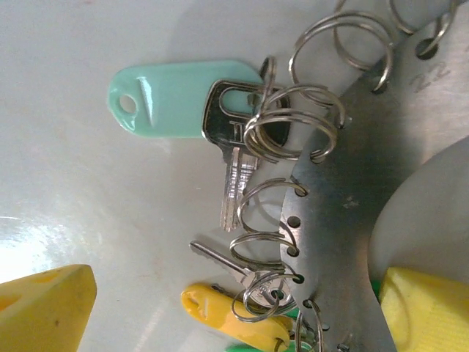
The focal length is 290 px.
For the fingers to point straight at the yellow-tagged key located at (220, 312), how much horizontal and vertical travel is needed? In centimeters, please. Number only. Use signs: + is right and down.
[-0.7, +3.3]

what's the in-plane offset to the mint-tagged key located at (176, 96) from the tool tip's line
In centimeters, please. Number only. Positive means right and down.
[-1.9, -5.4]

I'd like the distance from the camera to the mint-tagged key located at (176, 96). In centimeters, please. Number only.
9.0

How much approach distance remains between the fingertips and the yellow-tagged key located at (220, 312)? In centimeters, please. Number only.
1.3

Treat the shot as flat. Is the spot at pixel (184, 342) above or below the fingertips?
below

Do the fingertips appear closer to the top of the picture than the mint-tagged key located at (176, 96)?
no

